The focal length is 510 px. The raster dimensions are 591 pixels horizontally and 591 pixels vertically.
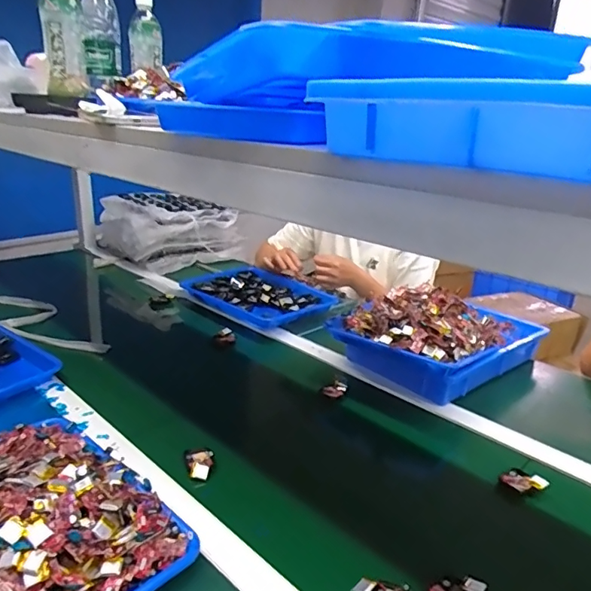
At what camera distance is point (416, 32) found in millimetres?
382

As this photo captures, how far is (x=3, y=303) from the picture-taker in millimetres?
1116

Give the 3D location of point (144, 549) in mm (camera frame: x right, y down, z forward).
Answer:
(-148, 248, 488)

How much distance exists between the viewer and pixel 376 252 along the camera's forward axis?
4.180ft

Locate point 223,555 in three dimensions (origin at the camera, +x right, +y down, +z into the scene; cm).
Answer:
(-7.4, 26.9, 51.7)

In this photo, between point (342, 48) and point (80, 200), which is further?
point (80, 200)

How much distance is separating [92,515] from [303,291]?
0.766 metres

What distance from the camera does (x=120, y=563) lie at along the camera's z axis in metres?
0.471

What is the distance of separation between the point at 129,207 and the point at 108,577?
115.9 centimetres

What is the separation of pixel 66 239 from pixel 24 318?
115.9 centimetres

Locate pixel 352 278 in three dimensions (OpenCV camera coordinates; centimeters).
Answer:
(13.7, -3.9, 121.6)

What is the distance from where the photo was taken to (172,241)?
4.483 ft

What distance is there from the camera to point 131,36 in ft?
2.934

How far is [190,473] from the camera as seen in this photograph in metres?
0.623

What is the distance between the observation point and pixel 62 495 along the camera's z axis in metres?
0.499

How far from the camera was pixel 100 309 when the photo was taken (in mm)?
1592

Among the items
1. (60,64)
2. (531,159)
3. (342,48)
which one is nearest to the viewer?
(531,159)

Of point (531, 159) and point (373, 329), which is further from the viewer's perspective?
point (373, 329)

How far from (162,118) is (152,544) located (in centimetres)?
40.2

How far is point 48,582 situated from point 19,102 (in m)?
0.585

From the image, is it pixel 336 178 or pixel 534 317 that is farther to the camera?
pixel 534 317

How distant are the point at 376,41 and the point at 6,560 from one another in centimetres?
52.3

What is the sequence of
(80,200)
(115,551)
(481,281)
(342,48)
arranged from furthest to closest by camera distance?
(481,281) > (80,200) > (115,551) > (342,48)
